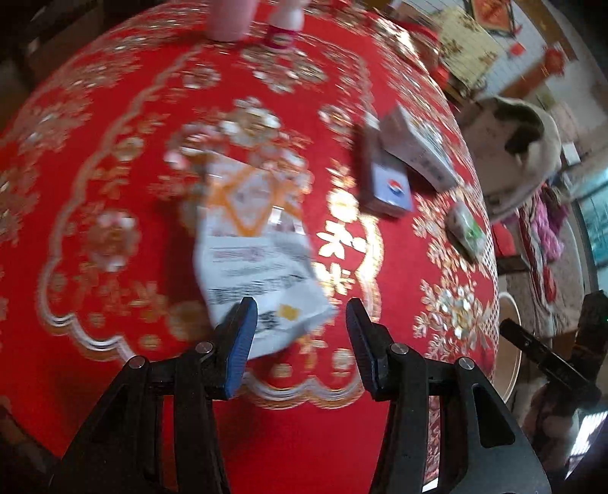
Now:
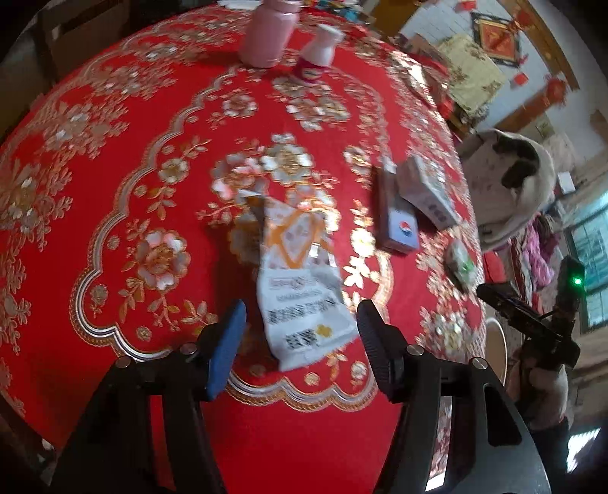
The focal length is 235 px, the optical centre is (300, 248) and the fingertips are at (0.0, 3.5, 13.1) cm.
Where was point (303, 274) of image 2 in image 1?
[262, 244]
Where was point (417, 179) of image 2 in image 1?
[403, 128]
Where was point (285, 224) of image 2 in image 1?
[235, 182]
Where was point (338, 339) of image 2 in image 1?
[308, 322]
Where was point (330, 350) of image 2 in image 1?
[302, 335]
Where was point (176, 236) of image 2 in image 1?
[128, 214]
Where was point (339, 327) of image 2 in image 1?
[309, 307]
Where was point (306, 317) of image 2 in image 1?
[265, 295]
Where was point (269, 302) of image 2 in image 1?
[214, 278]
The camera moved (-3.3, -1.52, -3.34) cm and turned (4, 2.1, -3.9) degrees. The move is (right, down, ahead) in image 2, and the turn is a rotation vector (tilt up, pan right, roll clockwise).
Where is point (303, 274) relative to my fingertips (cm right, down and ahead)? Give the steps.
In image 1: (262, 244)
Lens distortion: small
With the camera's turn undone = (262, 244) rotated by (-4, -2.1, 3.9) degrees = (253, 258)
Disparity in x = 253 - 303 = -50 px
Pixels from centre = 253 - 300 = -47 px
Depth = (focal length * move right - pixels from centre * move ahead) / disparity = (235 * (-3.3) - (-47) * (-3.34)) / (-50) = (-775.5 - 156.98) / (-50) = -932.48 / (-50) = 18.6 cm
Right of the camera = (x - centre x) * depth / focal length = (303 - 300) * 18.6 / 235 = 0.2 cm
Down from the camera = (y - centre y) * depth / focal length = (274 - 248) * 18.6 / 235 = 2.1 cm
From the fingertips = (right, down, depth) - fingertips = (0.2, 2.1, 18.6) - (0.0, 3.5, 13.1) = (0.2, -1.4, 5.5) cm
Would closing now pinch that exact spot? no
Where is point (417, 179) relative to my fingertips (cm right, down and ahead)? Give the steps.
In image 1: (403, 128)
Lens distortion: too large to triangulate
Depth by eye: about 22.9 cm
Right of the camera: about 12.9 cm
Down from the camera: about -7.7 cm
From the fingertips = (right, down, depth) - fingertips = (12.9, -7.7, 22.9) - (0.0, 3.5, 13.1) = (12.9, -11.2, 9.8) cm
Would closing now pinch that exact spot? no
